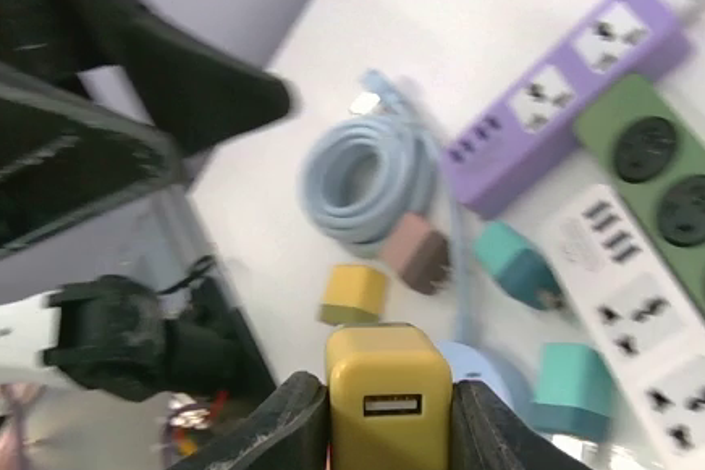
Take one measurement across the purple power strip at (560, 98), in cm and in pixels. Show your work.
Physical size ≈ 15.5 cm
Edge pixels: (452, 190), (669, 8)
Size in the image = √((669 − 452)² + (190 − 8)²) = 283 px
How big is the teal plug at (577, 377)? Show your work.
Physical size ≈ 4.4 cm
Edge pixels: (567, 433), (584, 346)
Size in the image = √((584 − 567)² + (433 − 346)²) = 89 px
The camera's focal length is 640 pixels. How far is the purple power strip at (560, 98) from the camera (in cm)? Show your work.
Distance from the camera = focal length × physical size ÷ size in the image = 640 × 15.5 ÷ 283 = 35.1 cm
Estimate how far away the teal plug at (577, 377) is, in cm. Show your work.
Distance from the camera = focal length × physical size ÷ size in the image = 640 × 4.4 ÷ 89 = 31.6 cm
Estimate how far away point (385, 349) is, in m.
0.136
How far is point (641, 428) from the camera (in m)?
0.321
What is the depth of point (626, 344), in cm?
30.6
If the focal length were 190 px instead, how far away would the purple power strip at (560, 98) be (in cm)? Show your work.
Distance from the camera = focal length × physical size ÷ size in the image = 190 × 15.5 ÷ 283 = 10.4 cm
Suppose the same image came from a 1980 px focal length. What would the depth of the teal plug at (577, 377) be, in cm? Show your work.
Distance from the camera = focal length × physical size ÷ size in the image = 1980 × 4.4 ÷ 89 = 97.9 cm
